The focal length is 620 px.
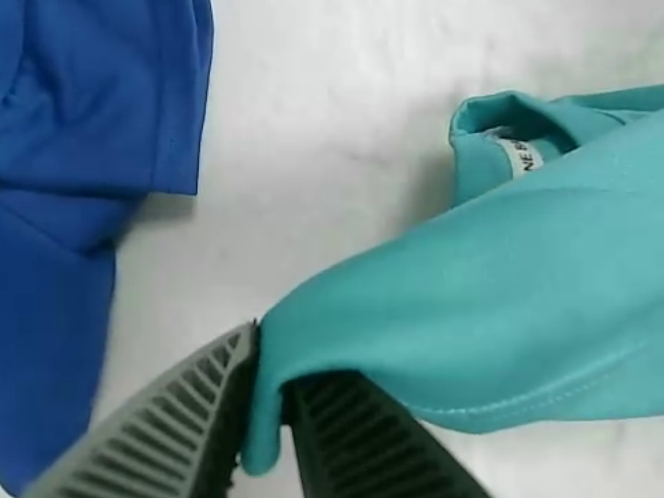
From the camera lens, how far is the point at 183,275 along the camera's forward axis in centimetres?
26.3

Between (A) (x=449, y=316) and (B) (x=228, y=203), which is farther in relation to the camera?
(B) (x=228, y=203)

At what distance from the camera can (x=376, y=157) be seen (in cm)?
23.6

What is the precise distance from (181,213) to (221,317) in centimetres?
4.8

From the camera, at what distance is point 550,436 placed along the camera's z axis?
0.719ft

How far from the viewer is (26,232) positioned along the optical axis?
227 mm

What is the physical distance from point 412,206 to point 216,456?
15.2 centimetres

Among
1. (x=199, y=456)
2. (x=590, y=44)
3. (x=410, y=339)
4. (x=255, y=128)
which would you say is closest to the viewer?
(x=199, y=456)

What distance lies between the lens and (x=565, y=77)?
214mm

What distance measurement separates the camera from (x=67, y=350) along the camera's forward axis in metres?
0.235

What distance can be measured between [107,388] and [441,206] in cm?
16.8

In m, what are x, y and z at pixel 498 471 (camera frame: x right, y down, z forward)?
(0.058, 0.078, 0.225)

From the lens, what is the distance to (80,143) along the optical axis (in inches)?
9.19

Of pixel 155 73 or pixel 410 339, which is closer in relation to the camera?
pixel 410 339

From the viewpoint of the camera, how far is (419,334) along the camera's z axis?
0.382ft

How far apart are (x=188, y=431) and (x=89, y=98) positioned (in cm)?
18.0

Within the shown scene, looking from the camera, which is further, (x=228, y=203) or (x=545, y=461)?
(x=228, y=203)

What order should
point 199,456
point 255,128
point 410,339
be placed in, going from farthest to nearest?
1. point 255,128
2. point 410,339
3. point 199,456

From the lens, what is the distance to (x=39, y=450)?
0.247 m

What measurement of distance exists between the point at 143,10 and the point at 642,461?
237 millimetres

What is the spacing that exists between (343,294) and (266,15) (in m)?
0.168

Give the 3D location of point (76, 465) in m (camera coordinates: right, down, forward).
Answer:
(-0.036, 0.030, 0.086)

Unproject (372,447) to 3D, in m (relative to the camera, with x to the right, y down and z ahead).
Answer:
(0.006, 0.030, 0.096)
